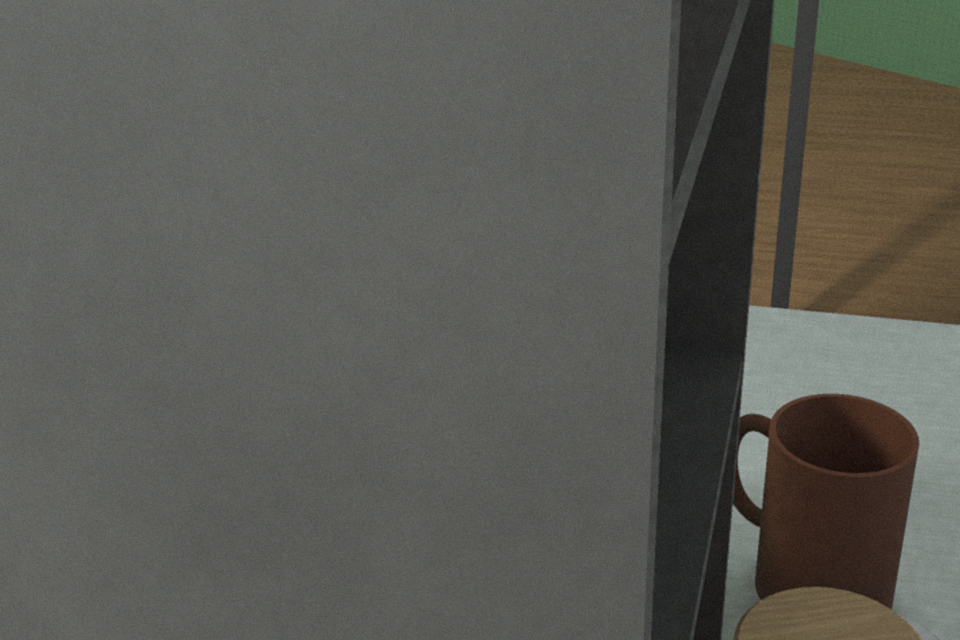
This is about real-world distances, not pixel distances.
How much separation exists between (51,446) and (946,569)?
60.3cm

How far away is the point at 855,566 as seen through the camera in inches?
27.22

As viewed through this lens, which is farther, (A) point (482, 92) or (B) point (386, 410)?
(B) point (386, 410)

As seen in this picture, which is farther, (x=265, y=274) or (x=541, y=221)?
(x=265, y=274)

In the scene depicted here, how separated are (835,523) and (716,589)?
0.282 feet

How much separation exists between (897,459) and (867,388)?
212 millimetres

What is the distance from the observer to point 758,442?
2.853 ft

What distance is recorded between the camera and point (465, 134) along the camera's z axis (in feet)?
0.729

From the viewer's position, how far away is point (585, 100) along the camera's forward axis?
214 mm

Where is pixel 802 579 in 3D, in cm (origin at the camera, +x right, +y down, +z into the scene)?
(16.9, 13.6, 70.4)

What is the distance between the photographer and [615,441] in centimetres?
24.5

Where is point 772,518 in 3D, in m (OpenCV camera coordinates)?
(0.154, 0.105, 0.708)

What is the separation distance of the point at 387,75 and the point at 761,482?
656 millimetres

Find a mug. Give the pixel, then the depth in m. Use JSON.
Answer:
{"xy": [829, 506], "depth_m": 0.675}

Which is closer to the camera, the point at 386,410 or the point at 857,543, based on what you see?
the point at 386,410

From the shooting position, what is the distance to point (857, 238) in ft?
10.379

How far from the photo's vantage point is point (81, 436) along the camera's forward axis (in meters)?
0.280

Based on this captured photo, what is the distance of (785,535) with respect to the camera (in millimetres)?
701
